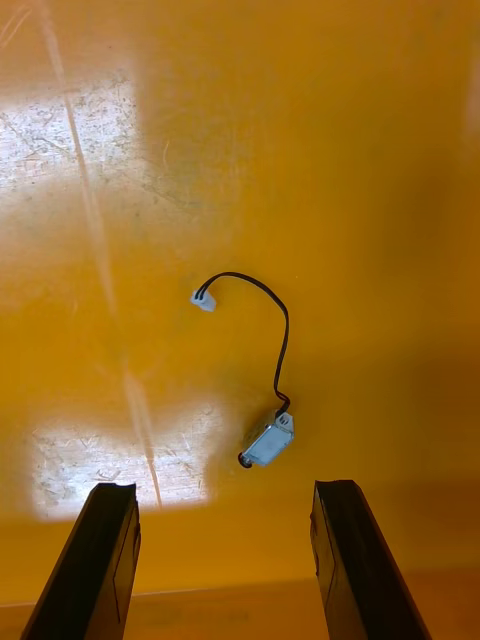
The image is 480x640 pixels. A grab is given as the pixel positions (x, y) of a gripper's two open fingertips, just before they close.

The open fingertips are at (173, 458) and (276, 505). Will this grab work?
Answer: No

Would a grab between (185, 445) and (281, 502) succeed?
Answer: No

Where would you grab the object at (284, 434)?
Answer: [[230, 413], [297, 456]]

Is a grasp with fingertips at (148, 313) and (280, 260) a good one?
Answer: Yes

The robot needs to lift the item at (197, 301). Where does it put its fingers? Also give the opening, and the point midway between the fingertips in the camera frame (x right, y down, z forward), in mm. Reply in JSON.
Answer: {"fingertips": [[147, 266], [258, 325]], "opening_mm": 44, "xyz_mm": [-9, -5, 139]}

